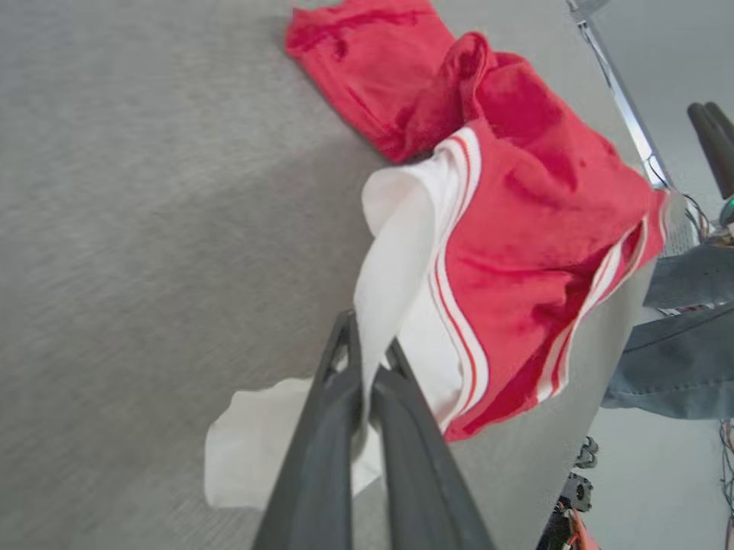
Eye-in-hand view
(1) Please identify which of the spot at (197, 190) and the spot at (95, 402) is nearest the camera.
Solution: the spot at (95, 402)
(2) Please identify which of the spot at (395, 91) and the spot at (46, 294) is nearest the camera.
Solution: the spot at (46, 294)
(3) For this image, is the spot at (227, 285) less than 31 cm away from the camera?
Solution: yes
